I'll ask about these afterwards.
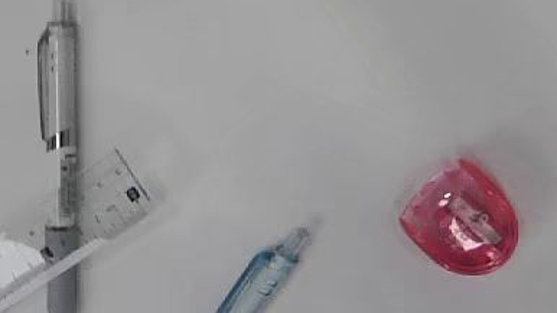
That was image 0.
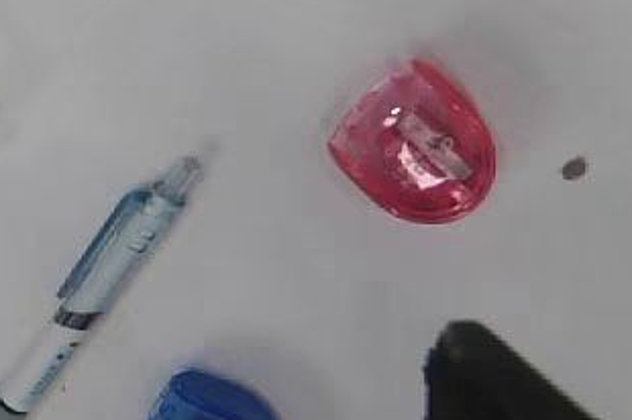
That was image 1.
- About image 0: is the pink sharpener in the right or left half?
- Right
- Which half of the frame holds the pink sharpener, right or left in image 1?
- Right
